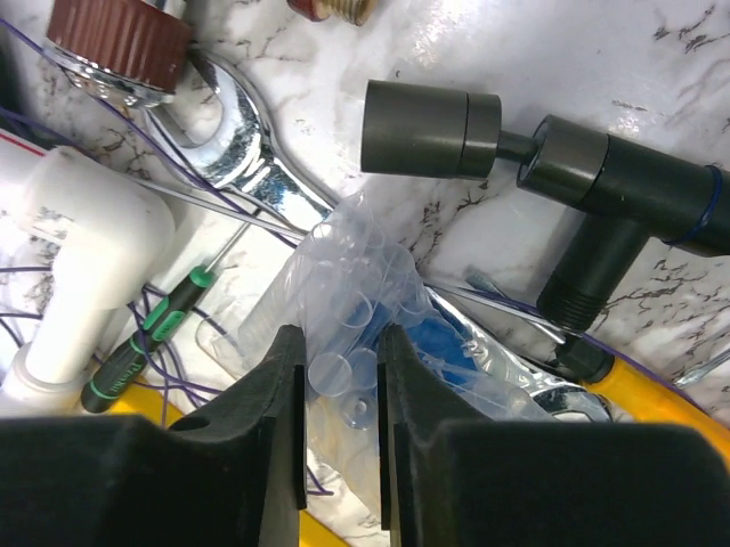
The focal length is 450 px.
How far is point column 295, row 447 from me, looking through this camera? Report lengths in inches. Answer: About 3.9 in from the camera.
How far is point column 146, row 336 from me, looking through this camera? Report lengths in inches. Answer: About 7.9 in from the camera.
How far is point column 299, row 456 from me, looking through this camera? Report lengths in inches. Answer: About 4.1 in from the camera.
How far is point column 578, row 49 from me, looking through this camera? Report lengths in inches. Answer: About 5.4 in from the camera.
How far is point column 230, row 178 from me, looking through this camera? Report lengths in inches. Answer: About 6.8 in from the camera.
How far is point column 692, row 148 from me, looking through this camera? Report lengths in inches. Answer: About 5.6 in from the camera.
